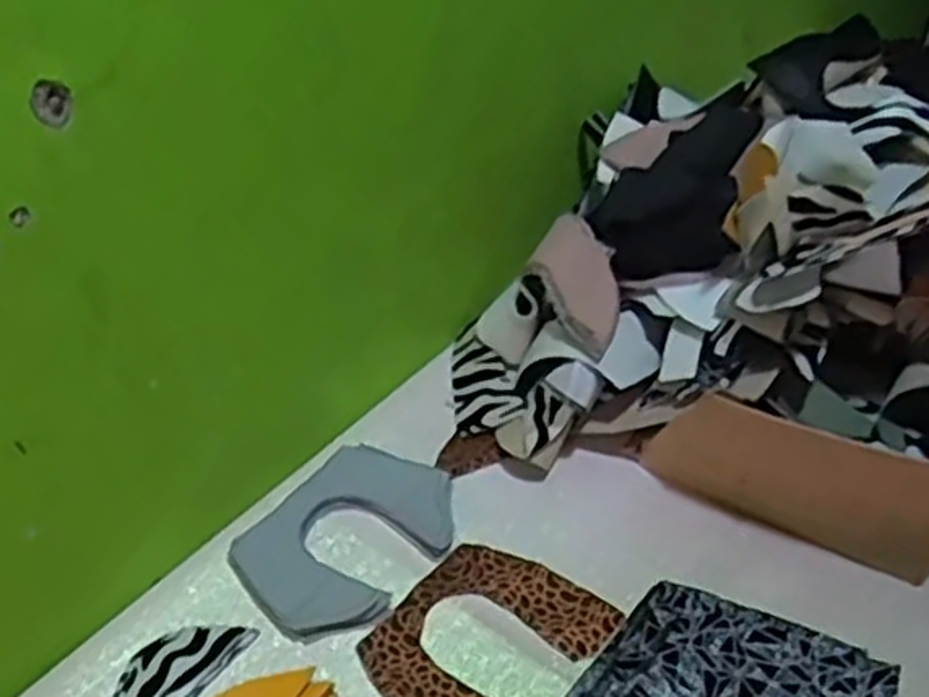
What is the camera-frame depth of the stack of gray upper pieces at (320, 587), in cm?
72.0
